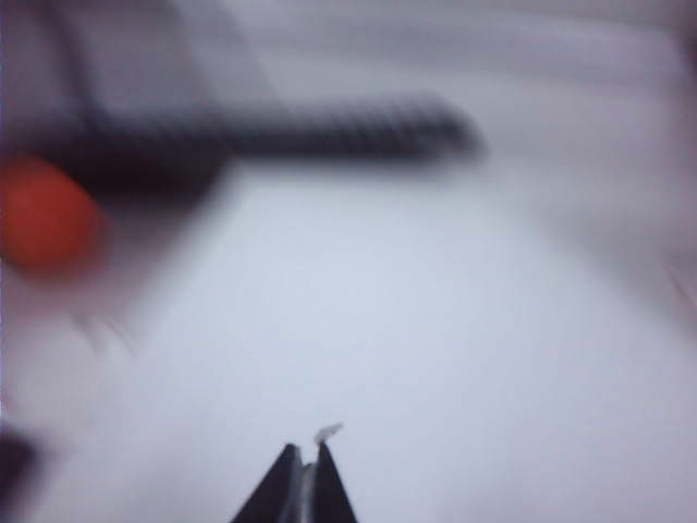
Input: closer to camera: pixel (614, 415) or pixel (255, 80)?
Output: pixel (614, 415)
Input: quick check: pixel (441, 206) or pixel (241, 61) closer to cam?
Output: pixel (441, 206)
Input: Give me the range from the camera to pixel (508, 65). In centimetres, please.
Output: 51.7 centimeters
Input: Does pixel (268, 88) appear deeper in the image than pixel (330, 181)? Yes or no?
Output: yes
Input: How distant is pixel (330, 181) from pixel (508, 65) (centimetres)?
Output: 23.8 centimeters
